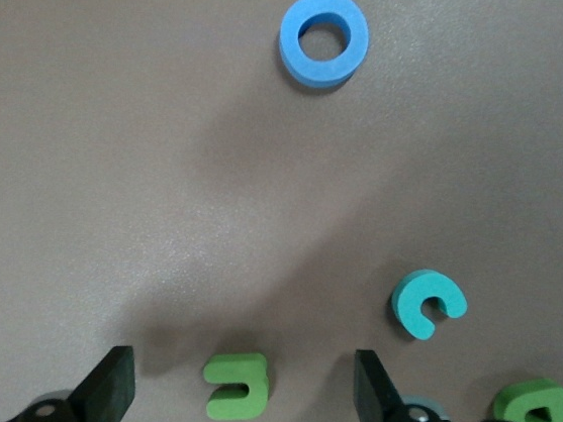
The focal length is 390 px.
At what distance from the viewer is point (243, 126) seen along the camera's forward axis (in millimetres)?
151

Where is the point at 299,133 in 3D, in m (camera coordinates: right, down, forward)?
(0.007, -0.029, 0.151)

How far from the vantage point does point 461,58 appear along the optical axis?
0.494ft

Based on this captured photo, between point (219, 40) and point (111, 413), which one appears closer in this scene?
point (111, 413)

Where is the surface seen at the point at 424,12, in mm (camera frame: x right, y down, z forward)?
(54, -75, 150)

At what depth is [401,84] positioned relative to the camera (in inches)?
5.93

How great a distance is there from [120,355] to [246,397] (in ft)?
0.16

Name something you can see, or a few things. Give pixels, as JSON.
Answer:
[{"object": "blue ring", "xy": [322, 40]}]

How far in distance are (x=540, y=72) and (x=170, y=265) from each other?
15.9cm

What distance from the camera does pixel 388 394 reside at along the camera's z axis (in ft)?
0.39

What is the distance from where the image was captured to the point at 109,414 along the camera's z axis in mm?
127

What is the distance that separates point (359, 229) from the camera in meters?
0.15

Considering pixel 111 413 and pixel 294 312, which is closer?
pixel 111 413

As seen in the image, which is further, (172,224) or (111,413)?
(172,224)

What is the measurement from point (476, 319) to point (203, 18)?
0.16 meters

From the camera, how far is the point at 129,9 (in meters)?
0.15

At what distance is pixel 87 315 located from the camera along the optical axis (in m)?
0.15
